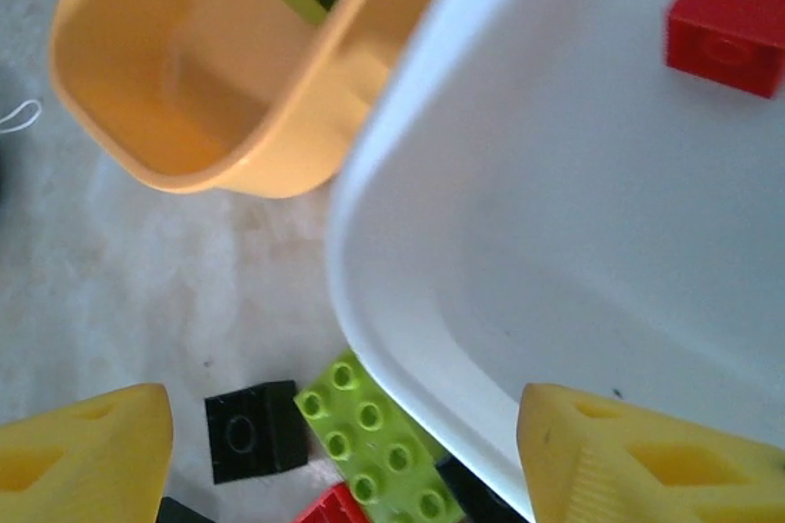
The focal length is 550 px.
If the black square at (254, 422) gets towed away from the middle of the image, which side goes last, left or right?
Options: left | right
right
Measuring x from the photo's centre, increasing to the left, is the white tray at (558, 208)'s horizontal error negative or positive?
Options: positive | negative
negative
